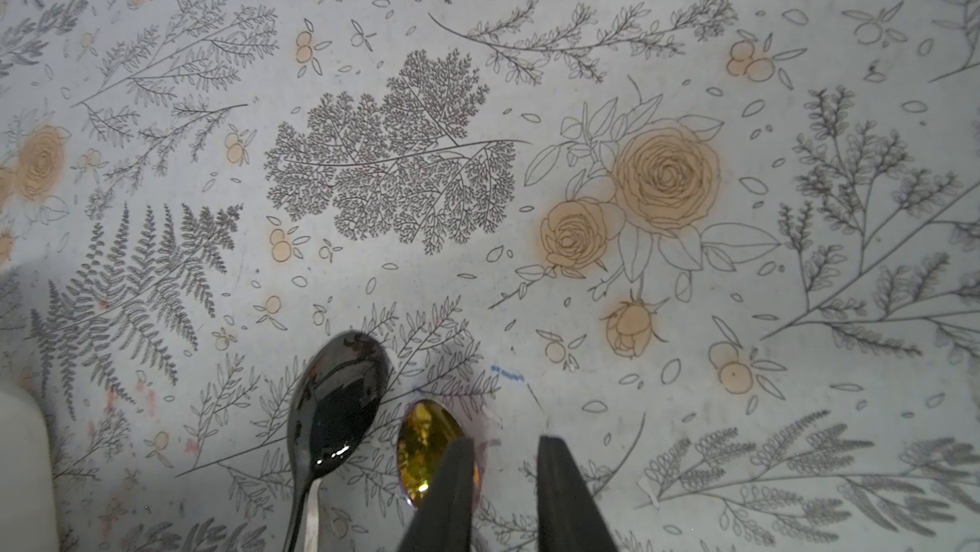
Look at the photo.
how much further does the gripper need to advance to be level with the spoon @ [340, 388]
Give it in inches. roughly 2.4 inches
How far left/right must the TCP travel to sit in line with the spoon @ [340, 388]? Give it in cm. left by 6.9 centimetres
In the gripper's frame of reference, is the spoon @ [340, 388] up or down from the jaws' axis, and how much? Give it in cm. down by 4.4 centimetres
